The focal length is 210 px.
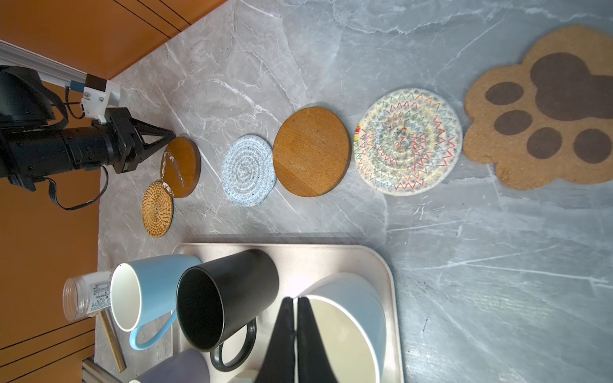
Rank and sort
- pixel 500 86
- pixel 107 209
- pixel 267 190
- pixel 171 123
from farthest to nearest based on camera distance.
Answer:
pixel 107 209 → pixel 171 123 → pixel 267 190 → pixel 500 86

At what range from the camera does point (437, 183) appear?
0.688ft

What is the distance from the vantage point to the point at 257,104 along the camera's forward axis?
335mm

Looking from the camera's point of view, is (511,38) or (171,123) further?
(171,123)

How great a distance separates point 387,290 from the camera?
0.743 ft

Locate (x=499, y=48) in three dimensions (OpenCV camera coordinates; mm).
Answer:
(186, -119, 199)

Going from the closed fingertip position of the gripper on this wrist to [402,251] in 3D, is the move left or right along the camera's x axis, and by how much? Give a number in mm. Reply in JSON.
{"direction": "right", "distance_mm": 110}

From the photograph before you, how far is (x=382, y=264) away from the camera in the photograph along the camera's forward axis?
22.6 cm

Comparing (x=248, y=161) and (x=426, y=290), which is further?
(x=248, y=161)

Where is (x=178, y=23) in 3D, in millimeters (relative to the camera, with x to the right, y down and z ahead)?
(-258, -325, 460)

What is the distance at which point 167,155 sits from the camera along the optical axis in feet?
1.393

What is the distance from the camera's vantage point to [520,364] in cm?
18.1

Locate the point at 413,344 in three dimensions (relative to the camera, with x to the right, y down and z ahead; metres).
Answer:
(0.116, 0.151, 0.218)

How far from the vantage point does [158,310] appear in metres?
0.297

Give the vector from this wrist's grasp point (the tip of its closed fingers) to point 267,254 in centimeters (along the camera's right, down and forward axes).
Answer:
(-4.5, 4.1, 21.1)

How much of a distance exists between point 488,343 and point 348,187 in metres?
0.183

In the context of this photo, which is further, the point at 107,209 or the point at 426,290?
the point at 107,209

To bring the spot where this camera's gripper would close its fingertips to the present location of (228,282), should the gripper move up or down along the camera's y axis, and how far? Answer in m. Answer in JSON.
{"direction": "down", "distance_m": 0.048}

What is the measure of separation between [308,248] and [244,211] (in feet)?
0.395

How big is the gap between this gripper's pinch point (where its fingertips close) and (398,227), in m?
0.174

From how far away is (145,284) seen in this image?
0.283 m

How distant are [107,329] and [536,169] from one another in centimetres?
79.6

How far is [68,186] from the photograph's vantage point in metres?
0.559

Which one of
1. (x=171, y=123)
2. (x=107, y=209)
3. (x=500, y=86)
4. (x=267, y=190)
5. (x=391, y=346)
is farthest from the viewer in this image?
(x=107, y=209)

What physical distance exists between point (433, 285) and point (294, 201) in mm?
177

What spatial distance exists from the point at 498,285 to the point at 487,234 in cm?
4.1

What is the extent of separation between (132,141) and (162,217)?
160 mm
